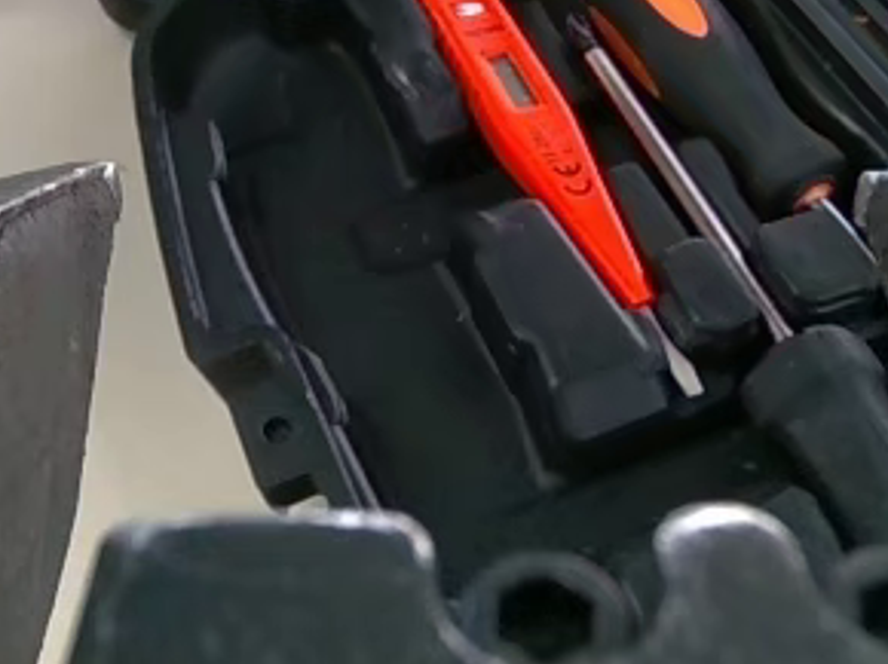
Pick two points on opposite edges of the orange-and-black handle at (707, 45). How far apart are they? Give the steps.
Real size: about 2.1 cm
Opposite edges: (655, 92), (736, 21)
Size in pixels = sqrt((736 - 655)^2 + (92 - 21)^2) = 108 px
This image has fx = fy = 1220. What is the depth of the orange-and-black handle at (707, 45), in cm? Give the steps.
Distance = focal length * real size / size in pixels = 1220 * 2.1 / 108 = 23.7 cm
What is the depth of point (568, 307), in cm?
20.7
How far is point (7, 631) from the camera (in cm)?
7.1
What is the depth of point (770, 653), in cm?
4.6
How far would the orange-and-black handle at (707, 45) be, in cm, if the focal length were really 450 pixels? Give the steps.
Distance = focal length * real size / size in pixels = 450 * 2.1 / 108 = 8.8 cm
